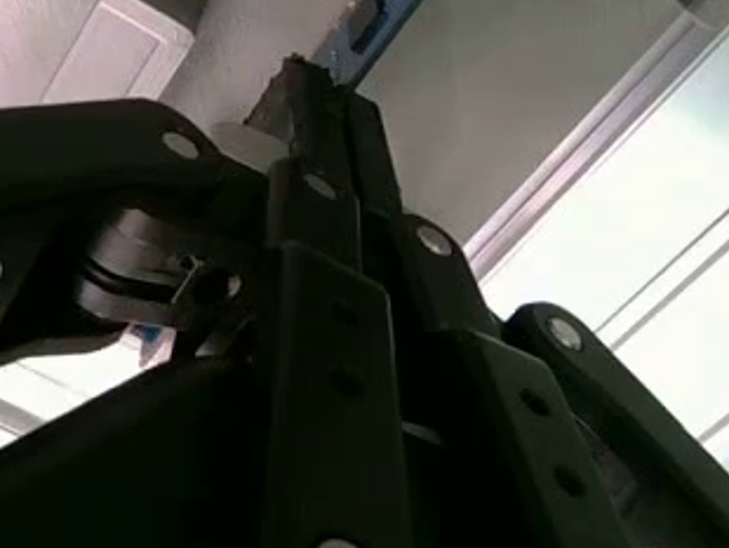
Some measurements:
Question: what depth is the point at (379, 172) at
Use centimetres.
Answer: approximately 14 cm

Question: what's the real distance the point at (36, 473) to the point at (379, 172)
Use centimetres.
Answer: approximately 8 cm

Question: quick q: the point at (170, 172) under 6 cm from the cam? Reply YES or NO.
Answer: NO

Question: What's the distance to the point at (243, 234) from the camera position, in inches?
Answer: approximately 5 in

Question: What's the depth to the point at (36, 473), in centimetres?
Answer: approximately 7 cm

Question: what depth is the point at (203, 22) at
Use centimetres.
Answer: approximately 17 cm

